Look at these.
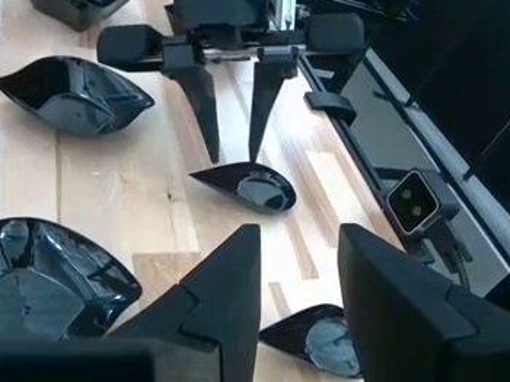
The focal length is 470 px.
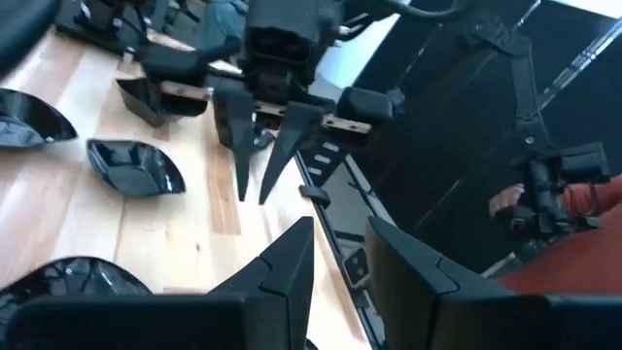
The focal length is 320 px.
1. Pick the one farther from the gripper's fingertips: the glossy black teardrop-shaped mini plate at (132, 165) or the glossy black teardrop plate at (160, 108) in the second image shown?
the glossy black teardrop-shaped mini plate
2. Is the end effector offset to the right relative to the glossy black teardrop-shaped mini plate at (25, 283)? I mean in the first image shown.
yes
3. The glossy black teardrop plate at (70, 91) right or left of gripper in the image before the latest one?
left
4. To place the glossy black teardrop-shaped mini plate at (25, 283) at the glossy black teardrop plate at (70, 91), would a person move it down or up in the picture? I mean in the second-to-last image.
up
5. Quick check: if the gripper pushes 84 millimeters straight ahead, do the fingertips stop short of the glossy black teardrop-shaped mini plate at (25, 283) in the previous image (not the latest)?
yes
